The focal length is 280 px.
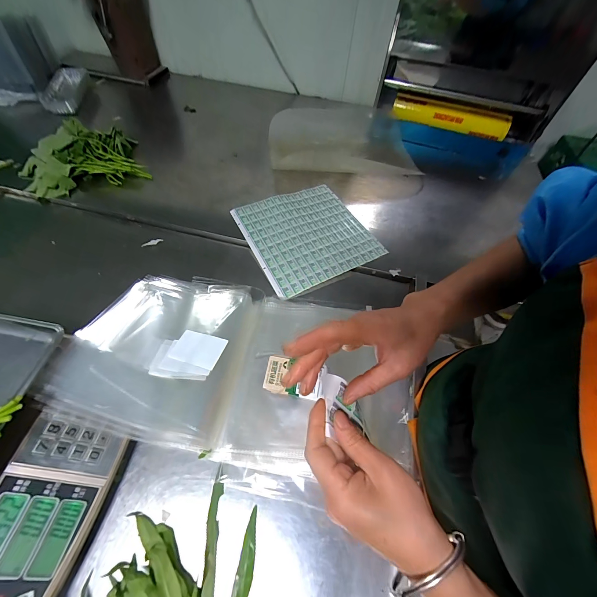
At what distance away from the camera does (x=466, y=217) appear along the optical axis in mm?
758

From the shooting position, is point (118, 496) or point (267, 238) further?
point (267, 238)

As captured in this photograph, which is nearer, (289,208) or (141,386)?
(141,386)

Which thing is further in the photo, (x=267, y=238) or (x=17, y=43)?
(x=17, y=43)

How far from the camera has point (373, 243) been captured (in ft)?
2.176

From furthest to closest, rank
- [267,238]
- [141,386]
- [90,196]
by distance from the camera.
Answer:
[90,196], [267,238], [141,386]

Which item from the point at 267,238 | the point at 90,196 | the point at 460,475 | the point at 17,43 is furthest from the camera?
the point at 17,43

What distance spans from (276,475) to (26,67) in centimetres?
144.2

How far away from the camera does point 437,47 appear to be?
1.333 meters

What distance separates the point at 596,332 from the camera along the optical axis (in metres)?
0.188

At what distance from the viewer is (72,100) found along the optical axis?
0.917 metres

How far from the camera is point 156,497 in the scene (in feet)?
1.278

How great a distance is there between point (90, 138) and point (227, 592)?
99.8cm

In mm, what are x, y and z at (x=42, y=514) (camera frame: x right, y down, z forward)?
(-305, 257, 333)

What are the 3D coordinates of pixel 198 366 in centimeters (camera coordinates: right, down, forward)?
(-15.7, 10.6, 43.8)

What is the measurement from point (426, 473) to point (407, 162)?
89.8 cm

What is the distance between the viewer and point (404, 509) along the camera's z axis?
193 millimetres

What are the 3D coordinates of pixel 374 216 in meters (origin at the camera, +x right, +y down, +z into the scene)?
(0.197, -0.212, 0.726)

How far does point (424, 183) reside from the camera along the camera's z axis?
808 millimetres

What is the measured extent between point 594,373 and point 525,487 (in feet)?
0.298

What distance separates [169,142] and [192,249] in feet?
2.492

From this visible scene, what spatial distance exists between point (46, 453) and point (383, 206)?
31.70 inches

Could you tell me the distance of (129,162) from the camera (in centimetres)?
73.4
